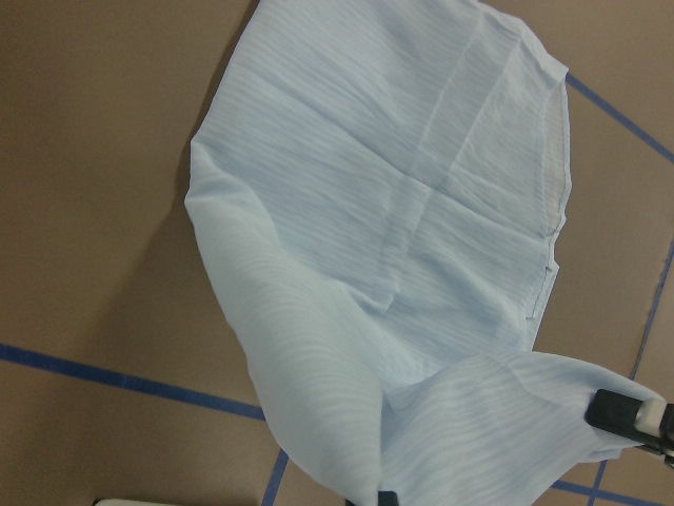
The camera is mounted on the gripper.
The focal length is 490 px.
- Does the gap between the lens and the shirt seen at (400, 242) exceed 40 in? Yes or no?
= no
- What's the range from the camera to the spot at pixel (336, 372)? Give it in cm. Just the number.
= 18.2
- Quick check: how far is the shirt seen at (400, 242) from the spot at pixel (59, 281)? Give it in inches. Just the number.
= 10.3
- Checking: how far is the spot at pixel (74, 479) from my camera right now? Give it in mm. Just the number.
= 335
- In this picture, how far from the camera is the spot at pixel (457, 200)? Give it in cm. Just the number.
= 44.5
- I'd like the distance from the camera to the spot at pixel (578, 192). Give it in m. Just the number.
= 0.512
